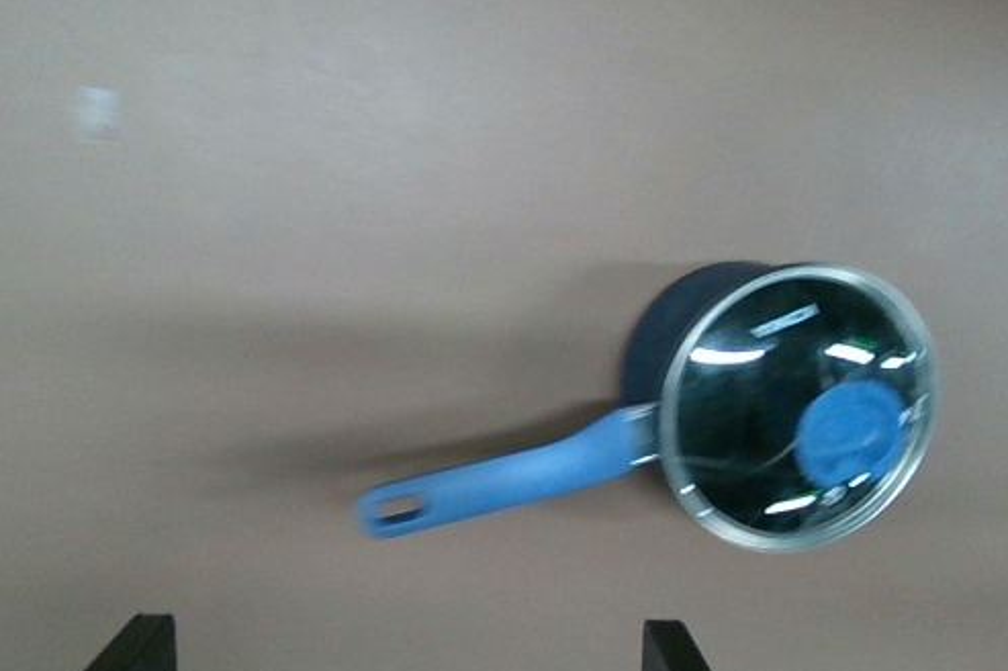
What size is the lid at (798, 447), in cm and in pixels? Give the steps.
Actual size ≈ 17.3 cm
Edge pixels: (798, 266), (798, 549)
Size in pixels = 549 - 266 = 283 px
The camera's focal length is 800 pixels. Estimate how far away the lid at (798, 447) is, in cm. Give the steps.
Depth = focal length × actual size / size in pixels = 800 × 17.3 / 283 = 48.9 cm
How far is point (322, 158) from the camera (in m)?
0.476
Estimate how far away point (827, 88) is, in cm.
51.8
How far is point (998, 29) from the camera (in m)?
0.528
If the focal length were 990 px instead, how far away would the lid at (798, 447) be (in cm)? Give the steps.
Depth = focal length × actual size / size in pixels = 990 × 17.3 / 283 = 60.5 cm
